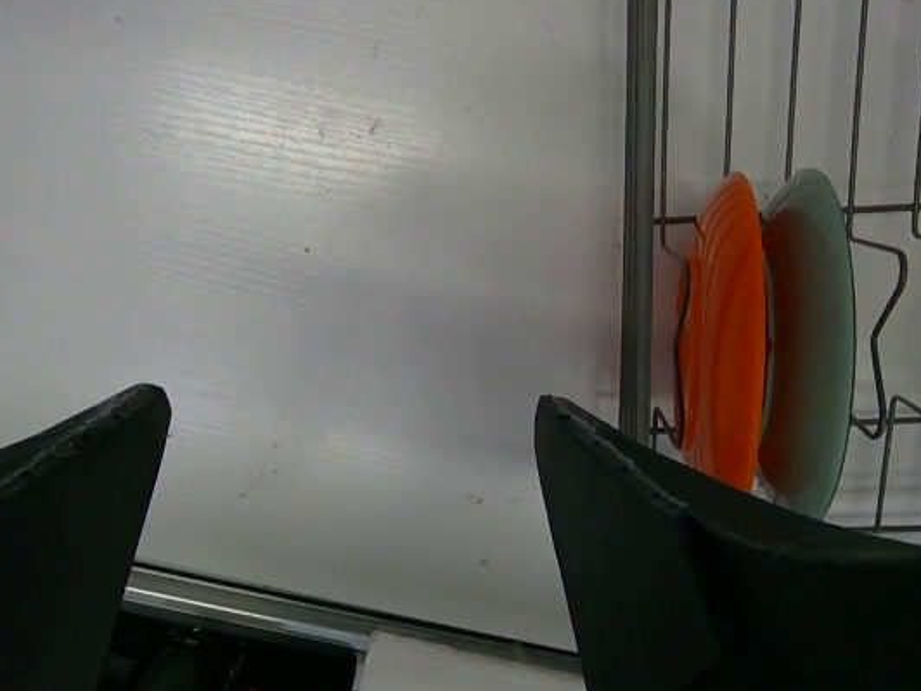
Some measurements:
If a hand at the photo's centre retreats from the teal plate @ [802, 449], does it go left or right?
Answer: left
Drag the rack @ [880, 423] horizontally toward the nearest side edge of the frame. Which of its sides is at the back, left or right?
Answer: left
